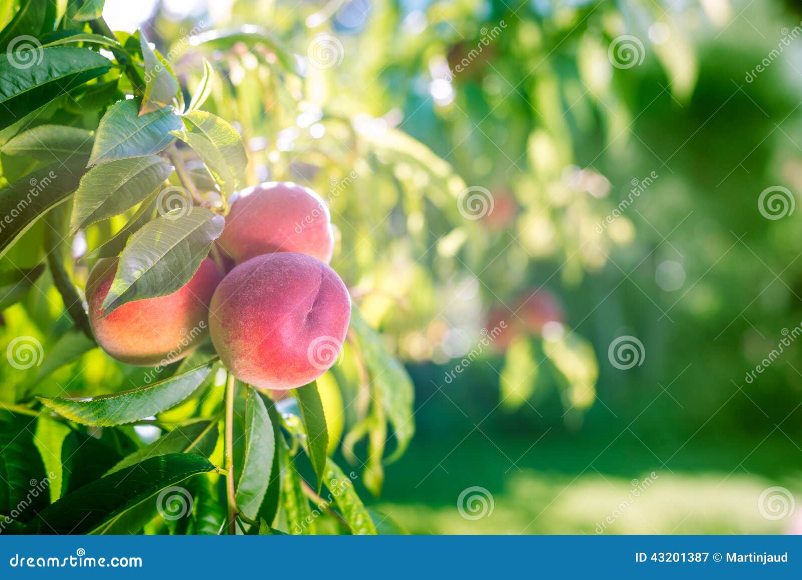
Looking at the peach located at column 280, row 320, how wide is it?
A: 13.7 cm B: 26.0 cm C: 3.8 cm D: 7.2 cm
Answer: D
